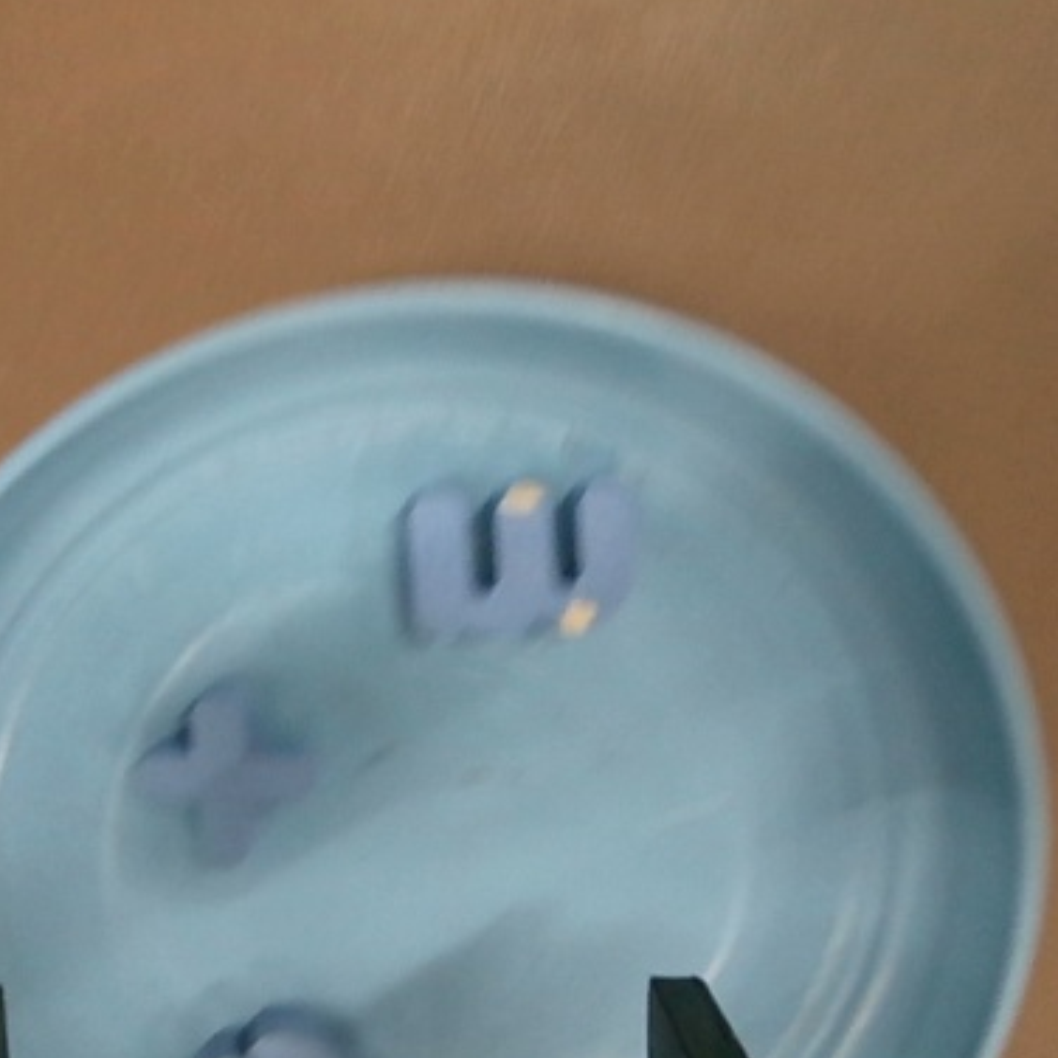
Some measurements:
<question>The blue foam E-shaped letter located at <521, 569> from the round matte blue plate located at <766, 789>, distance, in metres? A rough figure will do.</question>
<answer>0.06 metres</answer>
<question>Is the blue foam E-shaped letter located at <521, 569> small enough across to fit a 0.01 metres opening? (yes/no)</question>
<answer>no</answer>
